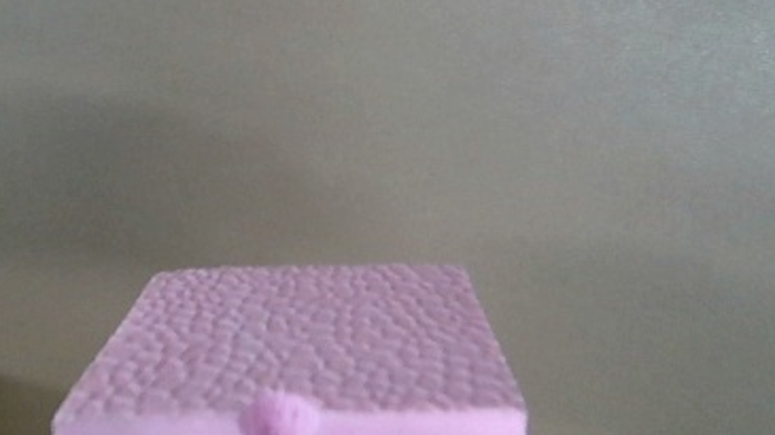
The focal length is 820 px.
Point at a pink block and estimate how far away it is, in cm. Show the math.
Position in the image: (325, 408)
Edges: (54, 426), (525, 426)
Size in the image = 525 - 54 = 471 px
Real size ≈ 6.0 cm
Depth = focal length * real size / size in the image = 820 * 6.0 / 471 = 10.4 cm
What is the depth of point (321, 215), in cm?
33.4
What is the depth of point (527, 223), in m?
0.332
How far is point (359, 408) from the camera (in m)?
0.105
